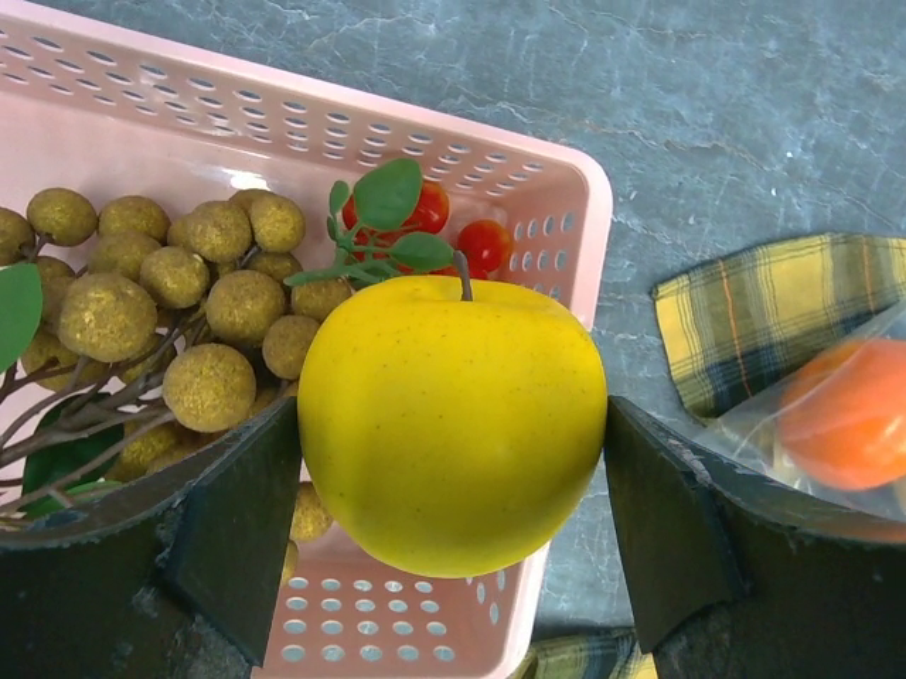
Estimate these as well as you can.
Prompt: If the yellow fruit at pixel 450,413 were pulled directly toward the orange fruit at pixel 841,420, would it move to the left or right in the image?
Response: right

Prompt: Suppose the orange fruit at pixel 841,420 is to be moved into the yellow fruit at pixel 450,413's column of the photo. Is the needed shift toward the right?
Response: no

Prompt: Would the orange fruit at pixel 841,420 need a longer hook than the yellow fruit at pixel 450,413 to pull it in to the camera?
Response: yes

Prompt: If a function returns true when its first argument is farther from the camera, does `check(the yellow fruit at pixel 450,413, the orange fruit at pixel 841,420)` return true?
Response: no

